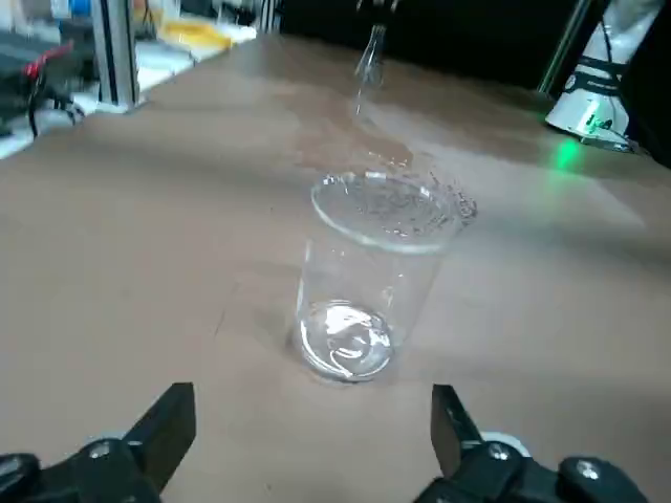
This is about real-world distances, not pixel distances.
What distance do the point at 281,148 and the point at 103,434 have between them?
1.554 feet

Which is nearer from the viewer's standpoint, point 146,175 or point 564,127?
point 146,175

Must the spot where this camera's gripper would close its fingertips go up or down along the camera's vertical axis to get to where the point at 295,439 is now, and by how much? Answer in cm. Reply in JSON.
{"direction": "down", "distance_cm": 5.8}

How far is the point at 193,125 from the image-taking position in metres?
0.626

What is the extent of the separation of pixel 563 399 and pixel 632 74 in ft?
3.542

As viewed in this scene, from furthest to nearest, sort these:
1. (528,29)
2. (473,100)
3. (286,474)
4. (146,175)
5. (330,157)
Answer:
(528,29)
(473,100)
(330,157)
(146,175)
(286,474)

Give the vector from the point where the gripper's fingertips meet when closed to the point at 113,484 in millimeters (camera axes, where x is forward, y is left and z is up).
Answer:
(-78, 35, 6)

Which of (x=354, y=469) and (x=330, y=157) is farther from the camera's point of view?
(x=330, y=157)

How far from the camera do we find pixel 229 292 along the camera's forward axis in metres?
0.334

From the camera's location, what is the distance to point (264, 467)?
0.224 m

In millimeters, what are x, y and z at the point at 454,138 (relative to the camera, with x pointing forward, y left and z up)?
(842, -243, 246)

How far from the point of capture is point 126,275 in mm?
329

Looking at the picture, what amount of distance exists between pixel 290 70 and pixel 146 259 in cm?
88.8

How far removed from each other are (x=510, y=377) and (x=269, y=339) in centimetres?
18.8

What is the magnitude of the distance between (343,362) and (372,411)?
43mm

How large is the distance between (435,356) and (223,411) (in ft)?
0.536

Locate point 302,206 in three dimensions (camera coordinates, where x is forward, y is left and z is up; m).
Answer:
(0.478, 0.041, 0.059)

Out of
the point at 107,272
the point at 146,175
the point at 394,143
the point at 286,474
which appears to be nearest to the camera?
the point at 286,474

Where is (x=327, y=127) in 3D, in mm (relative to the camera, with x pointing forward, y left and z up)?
(742, 18, 238)

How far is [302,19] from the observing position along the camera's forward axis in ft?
5.188

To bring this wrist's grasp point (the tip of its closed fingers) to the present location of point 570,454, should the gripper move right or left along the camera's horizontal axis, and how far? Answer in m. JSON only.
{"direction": "right", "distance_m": 0.163}

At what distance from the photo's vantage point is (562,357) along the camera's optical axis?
1.132 ft

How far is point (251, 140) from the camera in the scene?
2.030ft

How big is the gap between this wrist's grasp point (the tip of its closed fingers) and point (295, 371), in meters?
0.130

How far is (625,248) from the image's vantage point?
0.554 m

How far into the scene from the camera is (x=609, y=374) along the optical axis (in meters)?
0.339

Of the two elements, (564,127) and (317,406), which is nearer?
(317,406)
